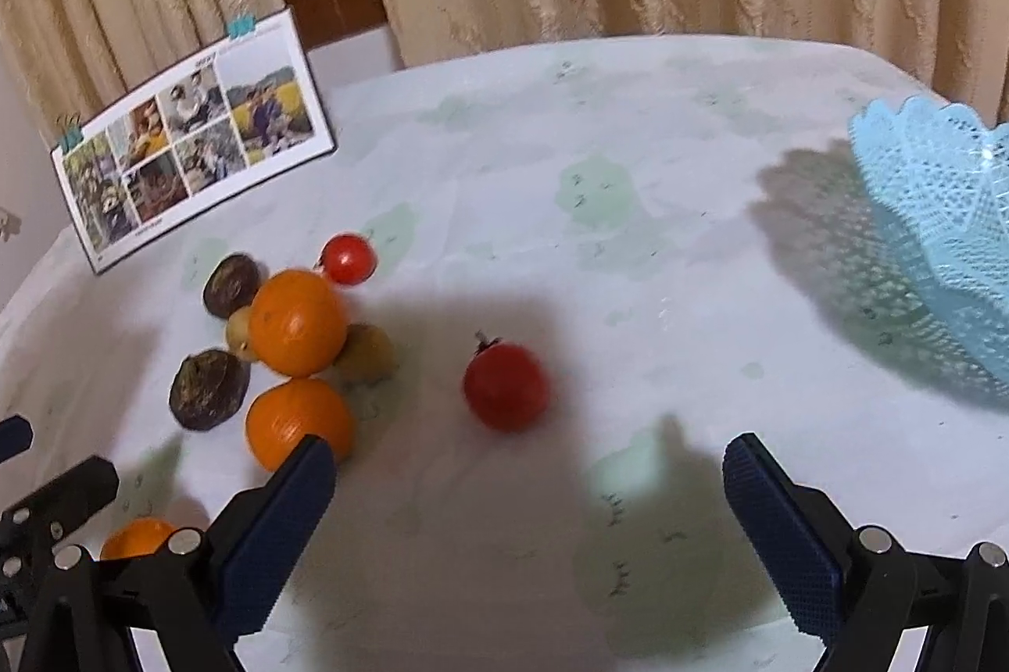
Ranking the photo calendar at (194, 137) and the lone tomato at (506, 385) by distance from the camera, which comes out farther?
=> The photo calendar
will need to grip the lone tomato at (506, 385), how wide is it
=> 2.9 cm
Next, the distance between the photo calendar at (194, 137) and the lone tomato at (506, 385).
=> 38.6 cm
